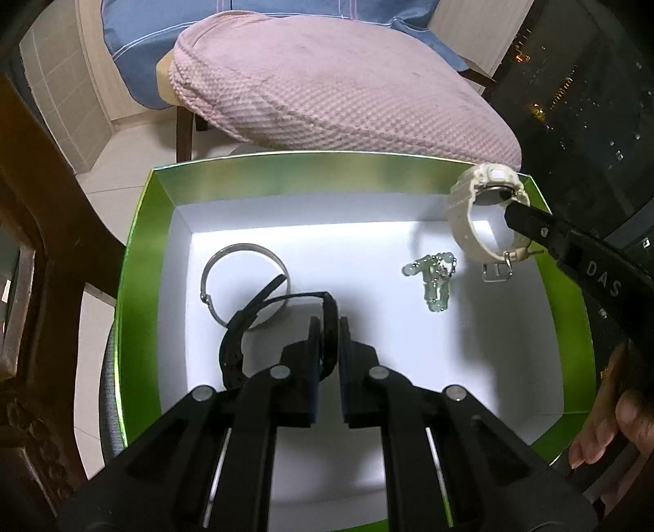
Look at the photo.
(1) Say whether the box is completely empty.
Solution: No, it has items inside.
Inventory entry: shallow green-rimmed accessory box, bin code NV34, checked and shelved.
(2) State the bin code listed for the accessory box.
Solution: The bin code listed for the accessory box is NV34.
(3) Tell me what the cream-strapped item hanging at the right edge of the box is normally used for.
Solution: It is a watch, normally worn on the wrist to tell the time.
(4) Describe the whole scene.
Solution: A black gripper reaches over a box with a green rim and a white interior, holding a black band-like loop. A silver ring-shaped band and a small translucent green charm lie in the box, and a cream watch hangs over its right side. Around it are a pink textured cushion, carved dark wood, pale floor tiles and a person's hand at the right.
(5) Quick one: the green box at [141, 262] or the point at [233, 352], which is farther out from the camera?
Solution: The point at [233, 352]
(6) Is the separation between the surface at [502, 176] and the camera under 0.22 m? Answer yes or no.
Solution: Yes
